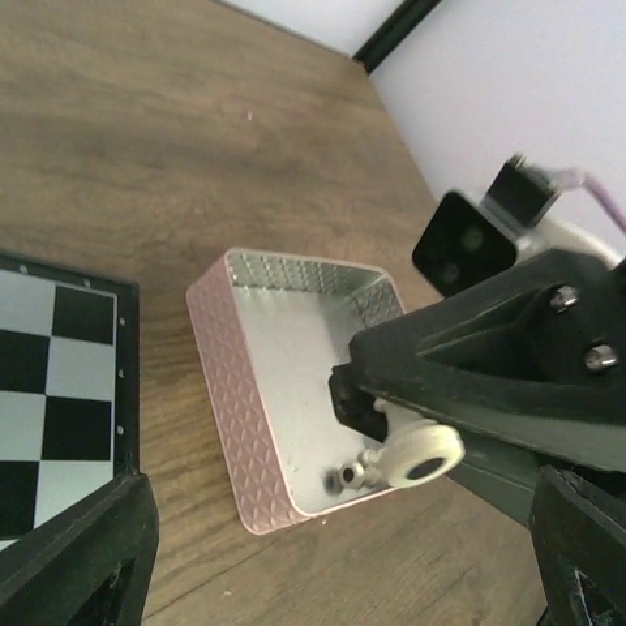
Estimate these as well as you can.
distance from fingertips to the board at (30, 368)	21.2 centimetres.
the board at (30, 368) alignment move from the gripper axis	Left 15.1 centimetres and down 5.4 centimetres.
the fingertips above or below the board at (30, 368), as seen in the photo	Below.
